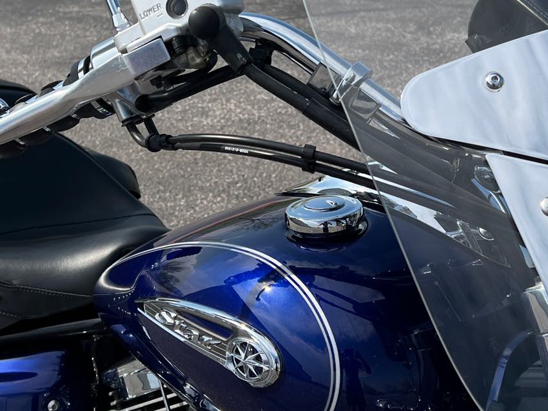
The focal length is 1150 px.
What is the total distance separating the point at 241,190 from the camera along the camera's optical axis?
12.5 feet

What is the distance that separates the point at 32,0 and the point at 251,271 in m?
5.53

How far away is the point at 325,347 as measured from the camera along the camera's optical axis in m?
1.33

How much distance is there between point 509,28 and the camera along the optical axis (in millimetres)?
1218

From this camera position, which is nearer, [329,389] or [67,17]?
[329,389]

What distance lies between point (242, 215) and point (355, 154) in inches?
69.4

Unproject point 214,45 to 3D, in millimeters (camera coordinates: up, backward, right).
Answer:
(189, -1340, -69)

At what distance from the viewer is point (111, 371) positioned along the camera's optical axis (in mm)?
1834

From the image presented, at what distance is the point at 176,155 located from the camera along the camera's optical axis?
422 centimetres

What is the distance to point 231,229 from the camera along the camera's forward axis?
5.00 ft

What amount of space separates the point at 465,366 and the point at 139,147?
3253 millimetres

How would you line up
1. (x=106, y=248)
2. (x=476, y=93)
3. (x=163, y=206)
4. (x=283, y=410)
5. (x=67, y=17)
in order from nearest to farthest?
(x=476, y=93), (x=283, y=410), (x=106, y=248), (x=163, y=206), (x=67, y=17)

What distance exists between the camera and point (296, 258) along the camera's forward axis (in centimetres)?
141

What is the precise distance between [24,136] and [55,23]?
4701 mm

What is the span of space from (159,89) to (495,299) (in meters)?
0.51

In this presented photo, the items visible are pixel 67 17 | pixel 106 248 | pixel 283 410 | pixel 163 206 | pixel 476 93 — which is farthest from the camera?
pixel 67 17

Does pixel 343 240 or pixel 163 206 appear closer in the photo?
pixel 343 240

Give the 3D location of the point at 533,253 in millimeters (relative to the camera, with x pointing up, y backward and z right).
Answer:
(-45, -1111, 246)

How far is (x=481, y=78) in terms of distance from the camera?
1.17m

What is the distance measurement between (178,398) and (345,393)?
490 mm

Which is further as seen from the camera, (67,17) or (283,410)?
(67,17)

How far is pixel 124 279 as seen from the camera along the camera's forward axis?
1.60 metres

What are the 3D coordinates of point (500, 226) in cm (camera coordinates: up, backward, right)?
(-2, -118, 23)
